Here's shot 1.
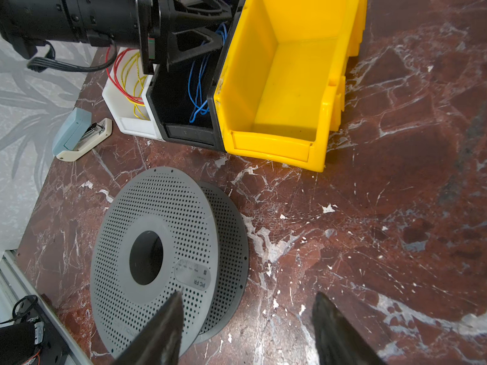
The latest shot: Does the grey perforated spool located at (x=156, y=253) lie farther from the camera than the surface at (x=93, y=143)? No
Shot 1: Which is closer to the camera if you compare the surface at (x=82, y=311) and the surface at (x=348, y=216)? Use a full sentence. Checking the surface at (x=82, y=311) against the surface at (x=348, y=216), the one with less depth is the surface at (x=348, y=216).
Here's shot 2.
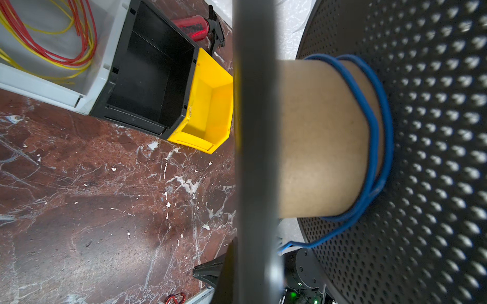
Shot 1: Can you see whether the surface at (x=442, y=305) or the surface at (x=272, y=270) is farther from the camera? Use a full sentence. Of the surface at (x=442, y=305) and the surface at (x=272, y=270), the more distant from the viewpoint is the surface at (x=272, y=270).
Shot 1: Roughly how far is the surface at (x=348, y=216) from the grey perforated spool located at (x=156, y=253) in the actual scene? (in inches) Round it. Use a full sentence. The vector from the surface at (x=348, y=216) to the grey perforated spool located at (x=156, y=253) has a length of 9 inches.
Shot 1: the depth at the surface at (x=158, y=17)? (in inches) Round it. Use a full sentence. Measured from the camera, the surface at (x=158, y=17) is 8 inches away.
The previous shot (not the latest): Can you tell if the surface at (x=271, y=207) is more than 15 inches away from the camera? No
